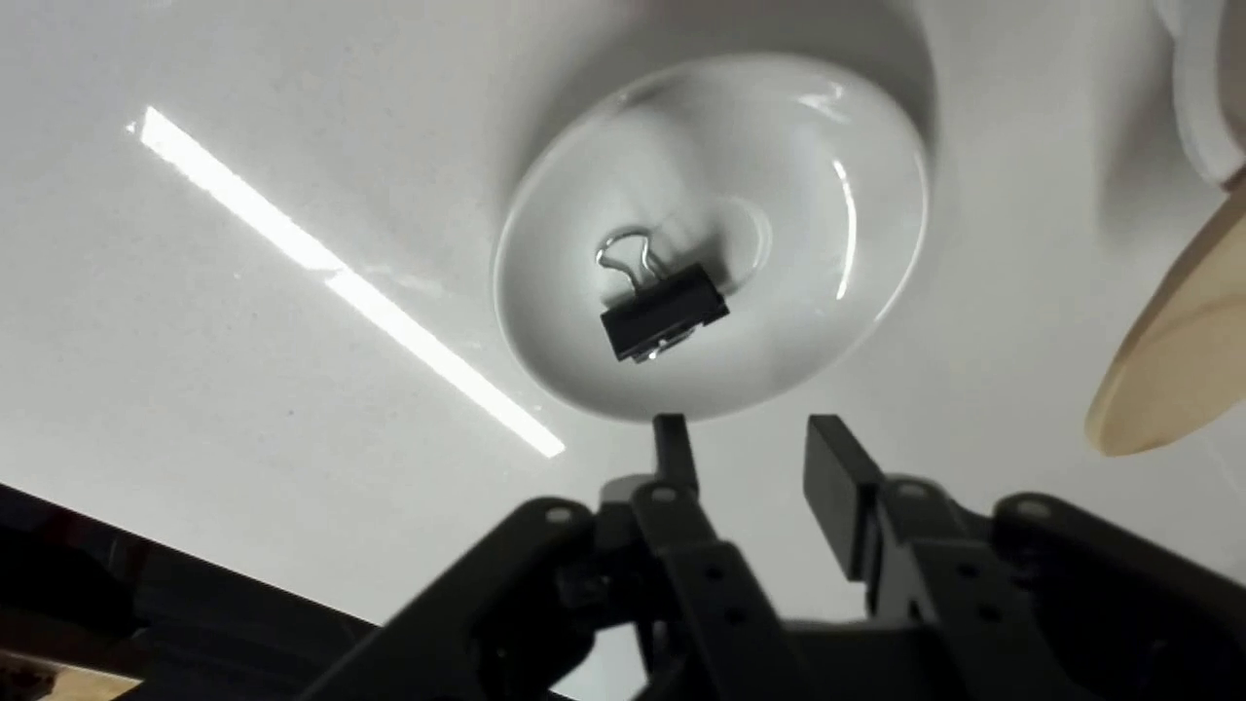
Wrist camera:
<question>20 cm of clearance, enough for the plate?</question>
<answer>Yes</answer>
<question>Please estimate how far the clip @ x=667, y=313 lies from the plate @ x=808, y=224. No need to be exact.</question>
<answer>I get 5 cm.</answer>
